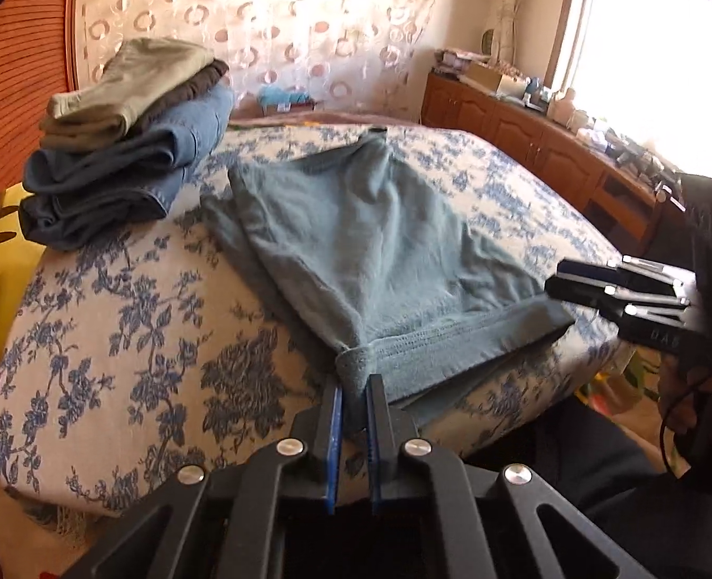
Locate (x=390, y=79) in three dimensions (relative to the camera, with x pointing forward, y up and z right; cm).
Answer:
(187.2, 144.0, 23.5)

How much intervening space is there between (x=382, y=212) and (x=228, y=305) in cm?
14.4

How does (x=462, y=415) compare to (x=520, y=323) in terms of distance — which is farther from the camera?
(x=520, y=323)

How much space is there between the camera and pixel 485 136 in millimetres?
1623

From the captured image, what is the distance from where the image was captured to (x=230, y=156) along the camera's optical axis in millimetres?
363

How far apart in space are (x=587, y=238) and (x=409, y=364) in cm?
36.0

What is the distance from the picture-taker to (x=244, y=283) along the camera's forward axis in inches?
8.49

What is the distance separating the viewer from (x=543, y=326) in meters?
0.194

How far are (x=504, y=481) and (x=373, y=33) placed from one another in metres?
2.301

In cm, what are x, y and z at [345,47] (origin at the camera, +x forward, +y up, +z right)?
(165.6, 155.5, -6.8)

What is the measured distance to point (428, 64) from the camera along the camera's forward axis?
186.5 centimetres

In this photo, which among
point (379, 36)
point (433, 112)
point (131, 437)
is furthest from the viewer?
point (433, 112)

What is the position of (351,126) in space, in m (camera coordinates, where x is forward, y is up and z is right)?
(0.485, 0.267, -0.007)

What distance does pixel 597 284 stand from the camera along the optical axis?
0.545 feet

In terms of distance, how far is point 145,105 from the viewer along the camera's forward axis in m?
0.191

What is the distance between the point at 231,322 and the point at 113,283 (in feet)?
0.366

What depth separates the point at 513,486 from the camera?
2.31 inches

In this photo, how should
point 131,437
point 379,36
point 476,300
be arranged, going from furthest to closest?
point 379,36 > point 476,300 > point 131,437

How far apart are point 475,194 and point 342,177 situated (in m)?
0.168

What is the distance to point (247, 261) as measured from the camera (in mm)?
222

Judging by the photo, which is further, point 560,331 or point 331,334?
point 560,331

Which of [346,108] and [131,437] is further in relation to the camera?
[346,108]

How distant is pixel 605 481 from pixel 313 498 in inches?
10.44
